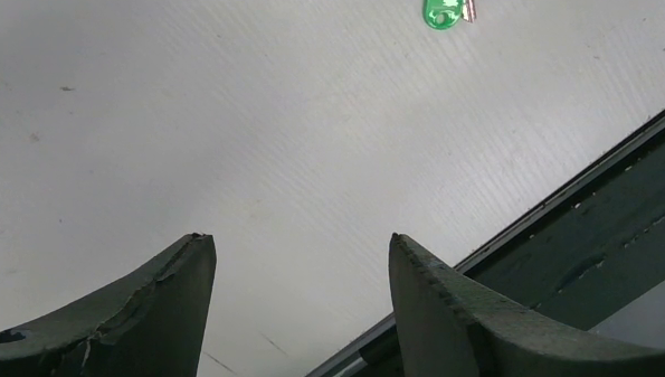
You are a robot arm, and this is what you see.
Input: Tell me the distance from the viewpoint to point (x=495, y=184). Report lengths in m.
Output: 0.347 m
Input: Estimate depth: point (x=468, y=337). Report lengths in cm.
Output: 7.8 cm
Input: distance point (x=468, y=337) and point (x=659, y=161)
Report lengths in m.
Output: 0.369 m
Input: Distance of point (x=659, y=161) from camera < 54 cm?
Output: Yes
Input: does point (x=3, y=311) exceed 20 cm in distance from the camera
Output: Yes
